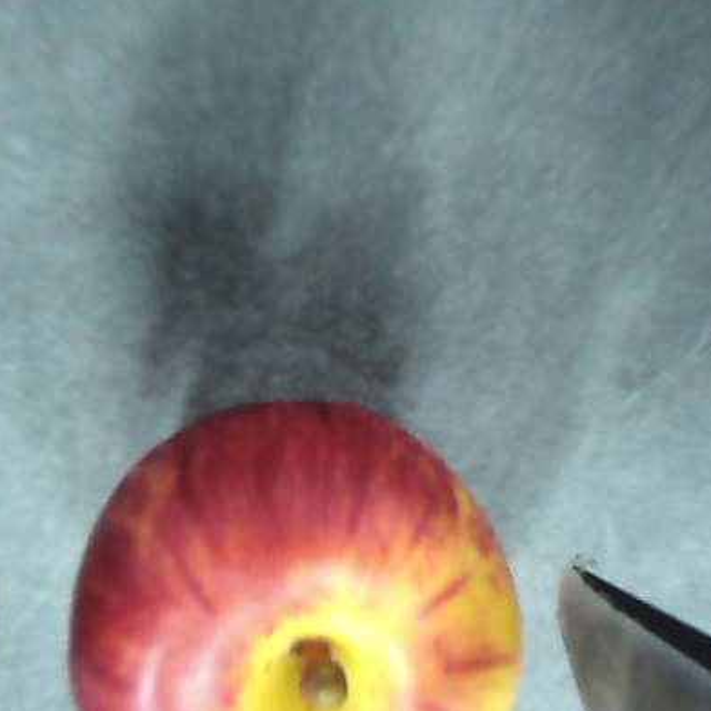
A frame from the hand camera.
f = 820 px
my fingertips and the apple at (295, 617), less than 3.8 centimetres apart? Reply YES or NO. YES
